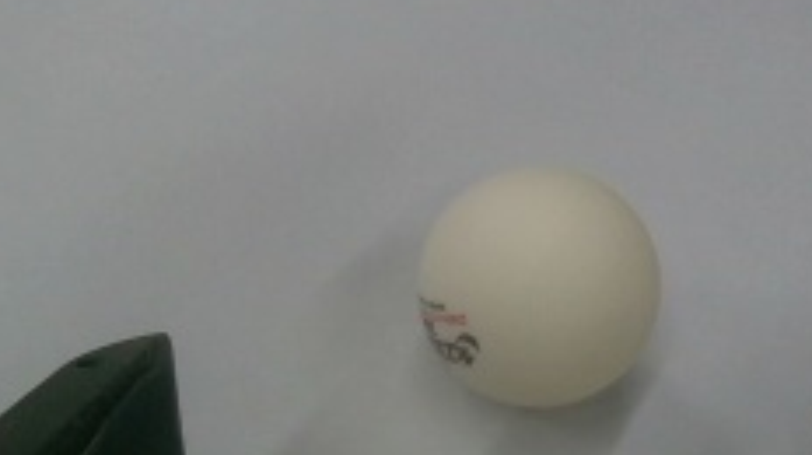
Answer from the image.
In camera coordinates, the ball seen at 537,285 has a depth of 113 millimeters.
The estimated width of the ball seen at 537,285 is 37 millimeters.
